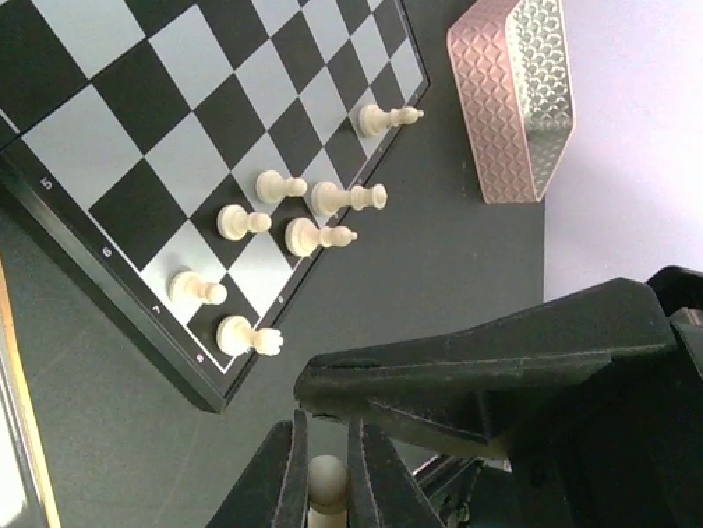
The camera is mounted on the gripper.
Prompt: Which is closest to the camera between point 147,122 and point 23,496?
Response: Looks like point 23,496.

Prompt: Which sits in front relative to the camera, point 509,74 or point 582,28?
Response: Should be point 509,74.

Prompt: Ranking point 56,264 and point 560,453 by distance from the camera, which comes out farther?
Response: It's point 56,264.

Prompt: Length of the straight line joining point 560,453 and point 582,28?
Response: Best guess: 719 millimeters.

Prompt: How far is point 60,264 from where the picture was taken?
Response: Somewhere near 193 millimeters.

